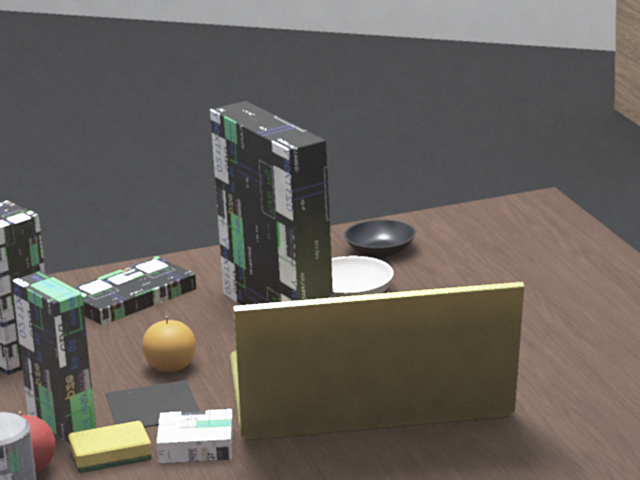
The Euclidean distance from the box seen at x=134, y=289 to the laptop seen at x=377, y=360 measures 0.53 m.
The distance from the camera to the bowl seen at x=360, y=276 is 2.71 m.
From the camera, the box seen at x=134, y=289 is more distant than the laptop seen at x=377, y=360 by 0.42 m.
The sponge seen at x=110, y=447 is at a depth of 2.26 m.
